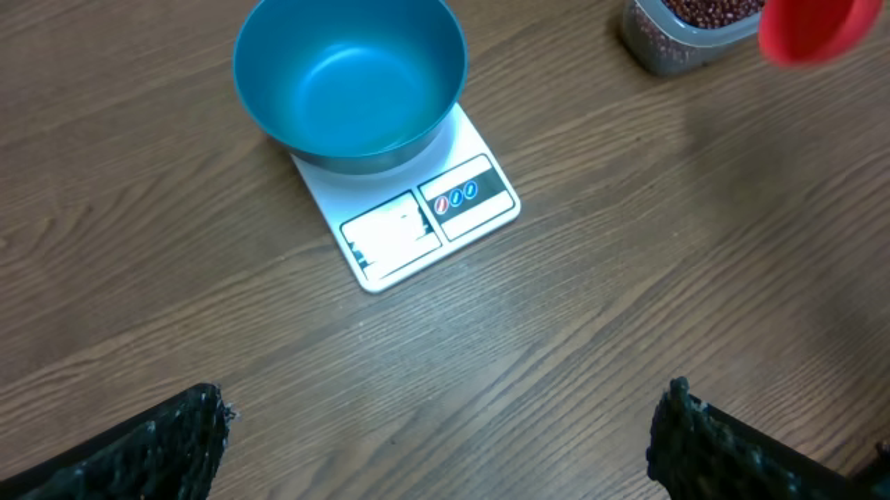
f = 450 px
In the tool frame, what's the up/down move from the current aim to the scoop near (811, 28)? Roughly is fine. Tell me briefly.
0.07 metres up in the wrist view.
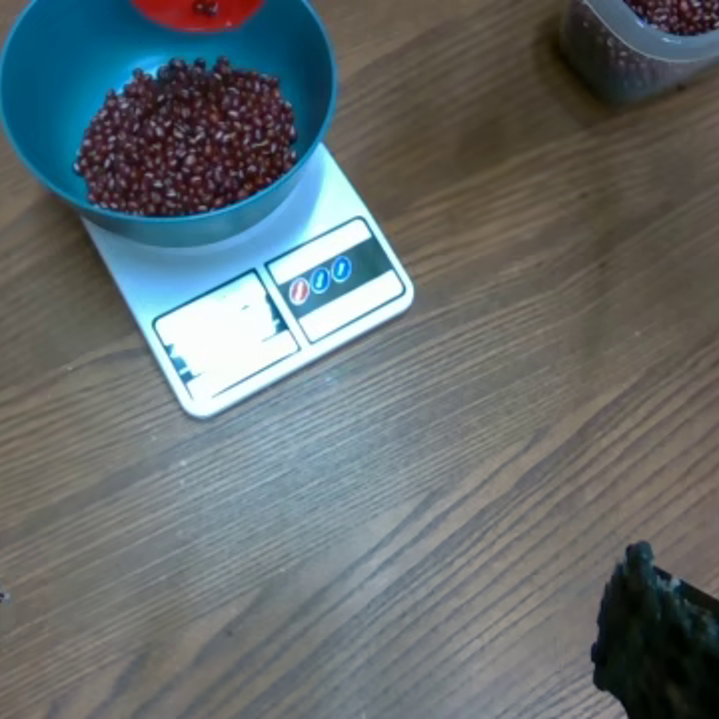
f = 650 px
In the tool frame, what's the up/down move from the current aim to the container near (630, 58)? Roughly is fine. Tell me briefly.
0.06 metres up in the wrist view.
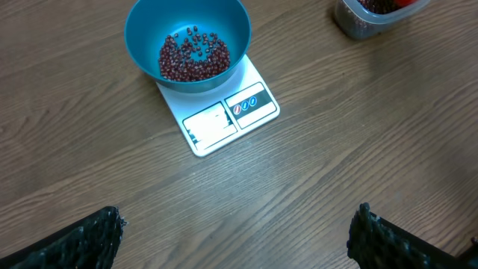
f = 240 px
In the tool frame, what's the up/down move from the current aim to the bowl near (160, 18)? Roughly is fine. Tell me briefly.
0.07 metres up in the wrist view.
